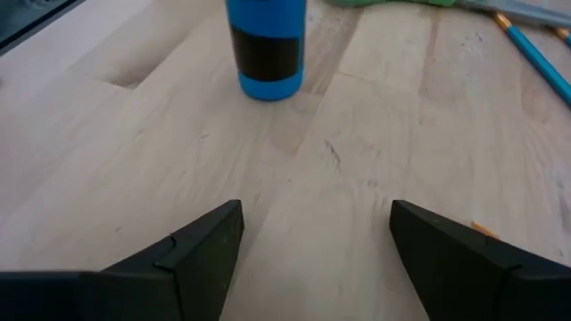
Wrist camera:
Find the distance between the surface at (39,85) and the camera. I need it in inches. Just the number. 6.0
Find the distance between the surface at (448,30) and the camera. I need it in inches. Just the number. 7.0
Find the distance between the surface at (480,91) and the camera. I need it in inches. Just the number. 5.9
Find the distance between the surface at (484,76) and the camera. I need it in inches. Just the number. 6.1
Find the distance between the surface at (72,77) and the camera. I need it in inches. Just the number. 6.2
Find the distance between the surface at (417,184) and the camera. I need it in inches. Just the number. 4.8
